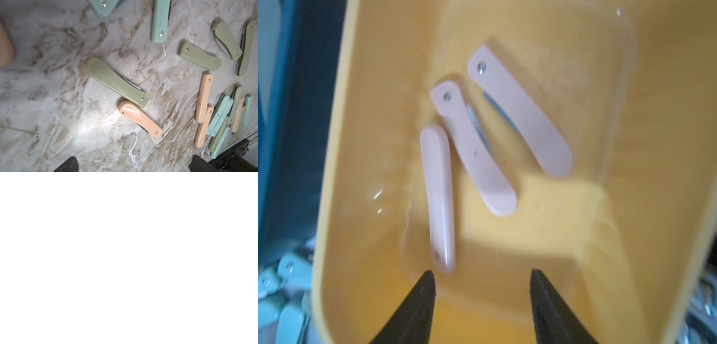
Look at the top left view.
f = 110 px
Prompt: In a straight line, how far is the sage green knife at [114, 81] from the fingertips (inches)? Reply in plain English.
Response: Around 3.5 inches, I'd say.

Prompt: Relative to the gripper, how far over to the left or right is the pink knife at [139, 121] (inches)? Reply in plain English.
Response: About 0.3 inches right.

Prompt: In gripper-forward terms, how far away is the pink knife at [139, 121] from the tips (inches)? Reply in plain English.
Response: 3.2 inches more.

